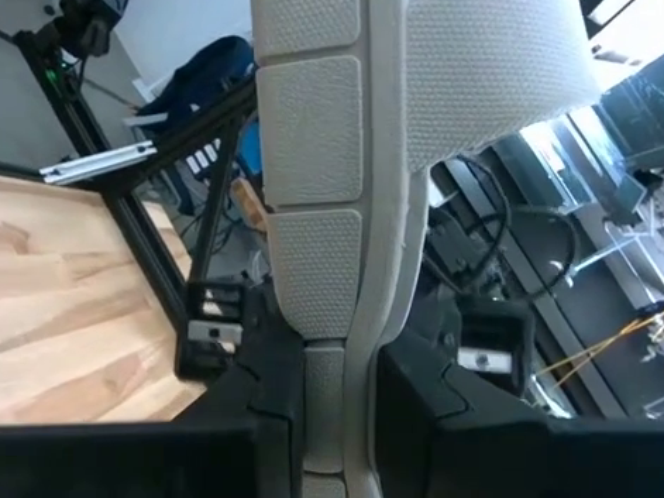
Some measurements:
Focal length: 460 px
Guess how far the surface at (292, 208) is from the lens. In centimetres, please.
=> approx. 8.3 cm
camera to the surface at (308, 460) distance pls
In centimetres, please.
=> approx. 8.8 cm
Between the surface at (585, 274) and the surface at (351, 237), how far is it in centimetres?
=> approx. 417.2 cm
